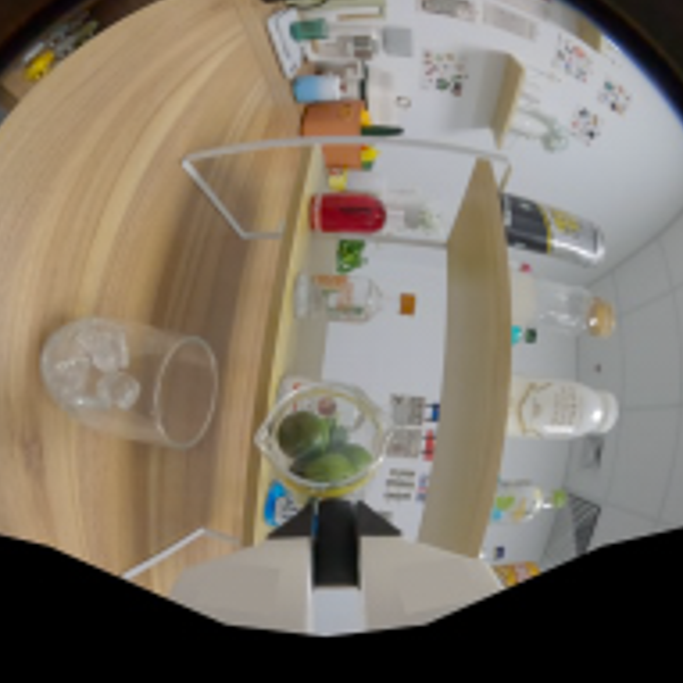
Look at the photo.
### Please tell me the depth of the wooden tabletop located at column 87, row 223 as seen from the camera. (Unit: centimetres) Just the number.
17.4

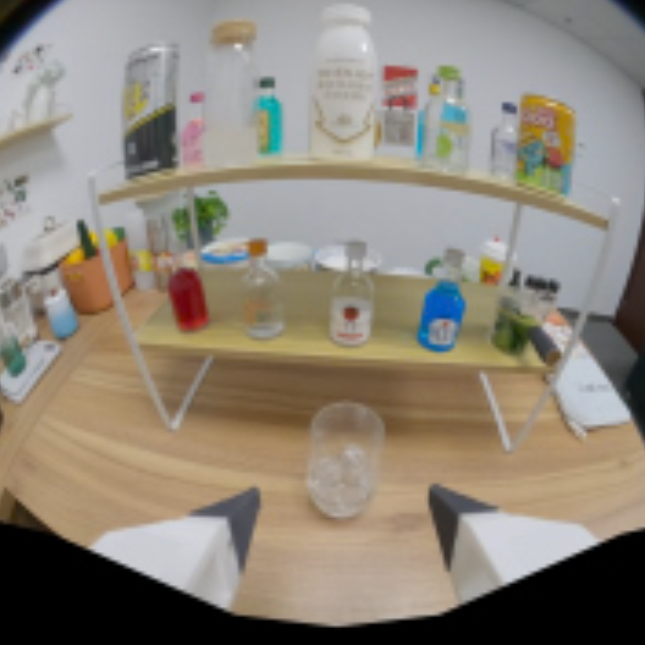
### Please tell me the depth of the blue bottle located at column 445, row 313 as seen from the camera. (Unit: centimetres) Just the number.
27.7

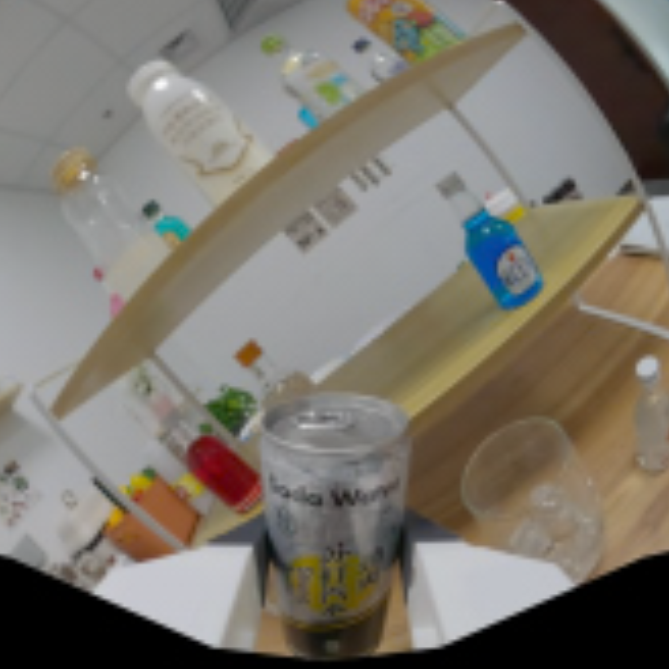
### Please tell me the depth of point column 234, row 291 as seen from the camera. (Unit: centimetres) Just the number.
202.0

